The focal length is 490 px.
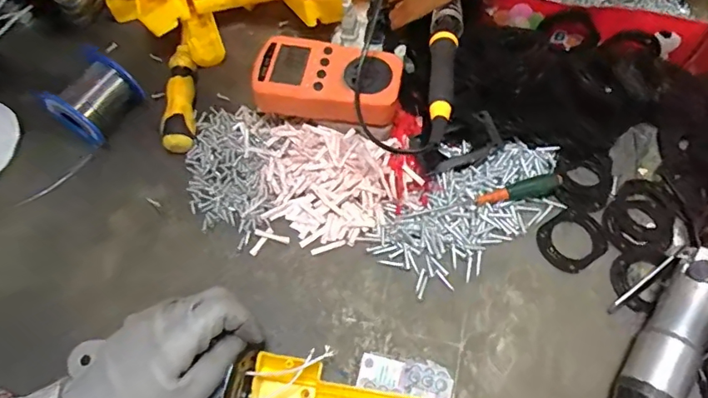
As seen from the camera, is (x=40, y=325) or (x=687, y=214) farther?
(x=687, y=214)

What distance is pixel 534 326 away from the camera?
397mm

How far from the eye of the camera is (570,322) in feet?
1.31

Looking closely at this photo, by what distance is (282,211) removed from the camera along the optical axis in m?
0.44

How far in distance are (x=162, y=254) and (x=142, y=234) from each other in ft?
0.09

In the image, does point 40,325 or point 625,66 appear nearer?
point 40,325

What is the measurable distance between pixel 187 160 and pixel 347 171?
0.15 meters

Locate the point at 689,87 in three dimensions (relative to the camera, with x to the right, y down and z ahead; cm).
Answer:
(31.5, -10.5, 46.4)

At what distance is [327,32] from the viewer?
0.50m

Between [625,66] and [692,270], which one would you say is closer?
[692,270]

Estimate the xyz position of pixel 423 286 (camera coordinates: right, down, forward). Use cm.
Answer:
(5.8, 7.2, 41.0)

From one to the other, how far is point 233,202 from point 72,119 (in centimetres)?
16.9

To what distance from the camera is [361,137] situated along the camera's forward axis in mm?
455

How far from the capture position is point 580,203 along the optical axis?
0.44 m

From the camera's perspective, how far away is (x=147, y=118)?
0.48 metres

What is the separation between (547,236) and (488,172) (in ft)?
0.25

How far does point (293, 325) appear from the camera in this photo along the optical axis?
39.8 cm

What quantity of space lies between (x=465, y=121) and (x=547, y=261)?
14.3 cm

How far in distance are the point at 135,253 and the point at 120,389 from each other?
0.15 m

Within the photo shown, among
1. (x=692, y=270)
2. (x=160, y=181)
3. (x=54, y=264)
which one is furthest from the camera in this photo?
(x=160, y=181)

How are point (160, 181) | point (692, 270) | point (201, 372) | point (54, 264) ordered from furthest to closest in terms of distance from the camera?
point (160, 181) → point (54, 264) → point (692, 270) → point (201, 372)

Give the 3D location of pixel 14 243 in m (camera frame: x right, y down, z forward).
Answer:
(-0.288, 0.038, 0.419)

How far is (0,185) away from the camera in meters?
0.45
